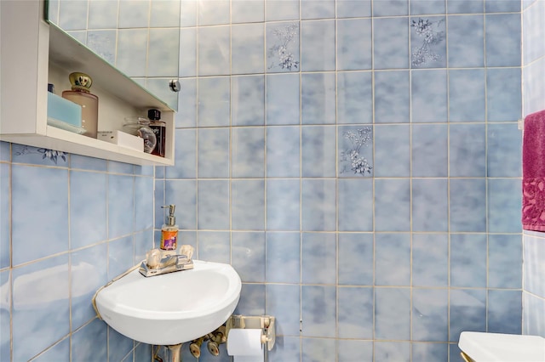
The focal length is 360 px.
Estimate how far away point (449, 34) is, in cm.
122.9
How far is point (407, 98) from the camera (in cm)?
123.6
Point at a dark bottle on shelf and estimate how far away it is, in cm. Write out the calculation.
Position in the image: (157, 131)
Edges: (154, 109), (161, 156)
Size in the image = √((161 - 154)² + (156 - 109)²) = 48 px
Physical size ≈ 14.7 cm
Depth = focal length × physical size / size in the image = 360 × 14.7 / 48 = 110.2 cm
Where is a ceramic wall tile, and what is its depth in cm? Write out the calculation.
Position in the image: (39, 212)
Edges: (36, 258), (41, 167)
Size in the image = √((41 - 36)² + (258 - 167)²) = 91 px
Physical size ≈ 19.8 cm
Depth = focal length × physical size / size in the image = 360 × 19.8 / 91 = 78.3 cm
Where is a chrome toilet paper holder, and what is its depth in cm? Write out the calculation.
Position in the image: (255, 325)
Edges: (228, 319), (275, 333)
Size in the image = √((275 - 228)² + (333 - 319)²) = 49 px
Physical size ≈ 16.8 cm
Depth = focal length × physical size / size in the image = 360 × 16.8 / 49 = 123.4 cm
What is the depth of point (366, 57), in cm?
125.1
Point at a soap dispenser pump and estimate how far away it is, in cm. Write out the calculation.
Position in the image: (169, 229)
Edges: (169, 249), (171, 205)
Size in the image = √((171 - 169)² + (249 - 205)²) = 44 px
Physical size ≈ 15.1 cm
Depth = focal length × physical size / size in the image = 360 × 15.1 / 44 = 123.5 cm
